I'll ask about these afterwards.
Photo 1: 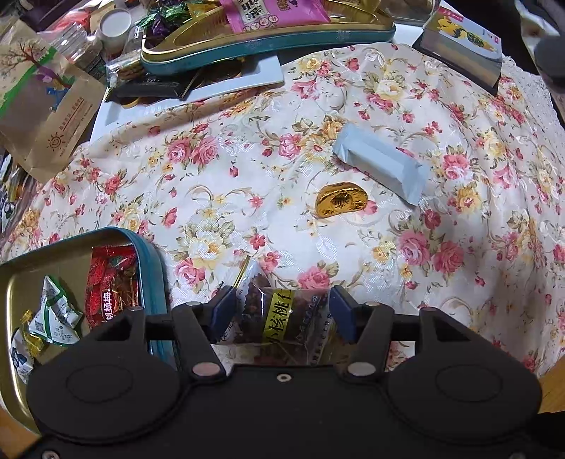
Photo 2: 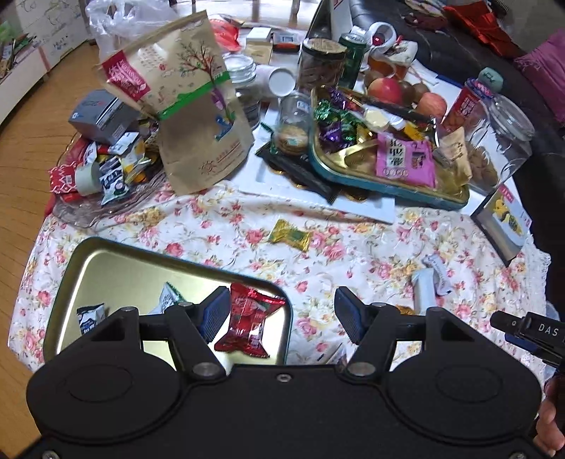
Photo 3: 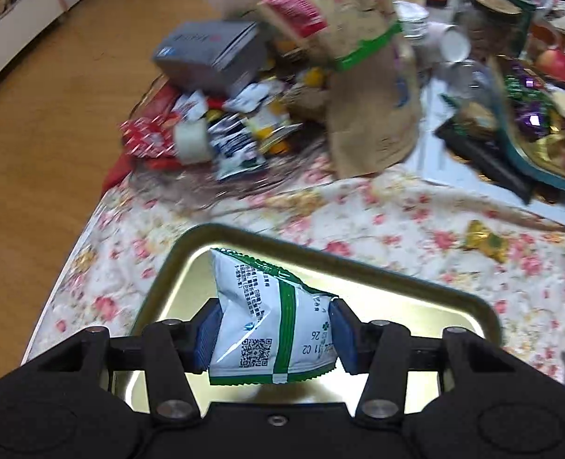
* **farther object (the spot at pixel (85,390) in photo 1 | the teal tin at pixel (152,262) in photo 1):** The teal tin at pixel (152,262) in photo 1
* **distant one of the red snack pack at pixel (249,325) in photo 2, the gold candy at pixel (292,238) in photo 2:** The gold candy
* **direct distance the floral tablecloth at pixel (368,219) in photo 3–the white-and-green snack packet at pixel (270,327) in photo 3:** 9 in
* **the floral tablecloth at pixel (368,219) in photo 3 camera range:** 13 in
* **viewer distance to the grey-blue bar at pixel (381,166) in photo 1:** 7 in
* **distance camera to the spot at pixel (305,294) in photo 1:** 7 in
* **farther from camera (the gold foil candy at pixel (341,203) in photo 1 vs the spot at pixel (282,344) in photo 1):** The gold foil candy at pixel (341,203) in photo 1
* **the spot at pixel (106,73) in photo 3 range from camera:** 40 in
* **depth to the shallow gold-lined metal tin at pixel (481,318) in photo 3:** 11 in
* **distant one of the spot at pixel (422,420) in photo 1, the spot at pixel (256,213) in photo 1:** The spot at pixel (256,213) in photo 1
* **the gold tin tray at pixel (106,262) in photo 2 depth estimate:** 12 in
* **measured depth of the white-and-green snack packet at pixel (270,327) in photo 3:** 5 in
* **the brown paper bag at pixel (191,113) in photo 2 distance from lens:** 12 in
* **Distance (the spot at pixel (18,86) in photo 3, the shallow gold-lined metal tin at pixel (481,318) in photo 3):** 69 in
